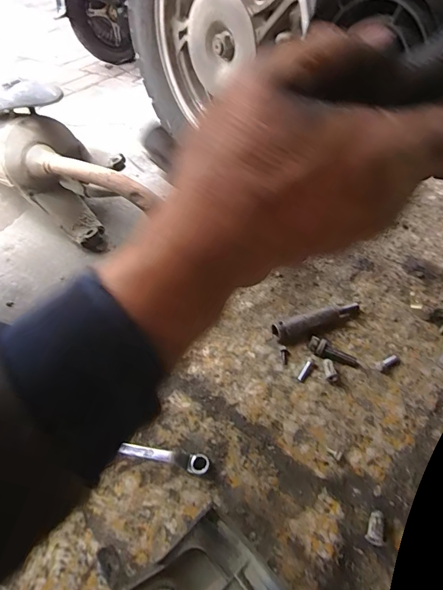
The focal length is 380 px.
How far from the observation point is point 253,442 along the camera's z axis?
364mm

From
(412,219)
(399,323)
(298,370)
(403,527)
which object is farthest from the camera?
(412,219)

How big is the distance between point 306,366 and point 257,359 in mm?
54

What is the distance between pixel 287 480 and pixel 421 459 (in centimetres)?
13.0

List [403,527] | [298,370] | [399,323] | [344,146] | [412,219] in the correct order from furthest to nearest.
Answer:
1. [412,219]
2. [399,323]
3. [298,370]
4. [403,527]
5. [344,146]

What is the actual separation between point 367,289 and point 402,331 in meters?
0.074

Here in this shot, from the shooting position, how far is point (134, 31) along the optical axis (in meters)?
0.573

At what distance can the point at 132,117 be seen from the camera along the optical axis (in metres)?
1.596

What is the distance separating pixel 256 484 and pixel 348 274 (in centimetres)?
31.1

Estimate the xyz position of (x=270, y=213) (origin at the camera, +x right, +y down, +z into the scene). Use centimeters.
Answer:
(1.6, -2.7, 12.6)

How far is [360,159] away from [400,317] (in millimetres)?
405

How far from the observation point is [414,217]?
622 millimetres

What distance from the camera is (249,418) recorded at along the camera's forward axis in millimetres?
381

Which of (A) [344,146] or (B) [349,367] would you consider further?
(B) [349,367]

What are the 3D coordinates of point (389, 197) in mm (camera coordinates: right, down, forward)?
(57, -33, 128)

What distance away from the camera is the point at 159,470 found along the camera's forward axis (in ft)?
1.131

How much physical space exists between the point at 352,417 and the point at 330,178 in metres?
0.321

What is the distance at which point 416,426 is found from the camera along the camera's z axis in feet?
1.236

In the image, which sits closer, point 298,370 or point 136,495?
point 136,495

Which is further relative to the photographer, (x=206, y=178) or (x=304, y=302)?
(x=304, y=302)

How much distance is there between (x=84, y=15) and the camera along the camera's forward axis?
62.46 inches

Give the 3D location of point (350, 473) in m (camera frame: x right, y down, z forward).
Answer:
(0.118, 0.163, 0.346)

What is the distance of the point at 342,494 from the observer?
33.5cm
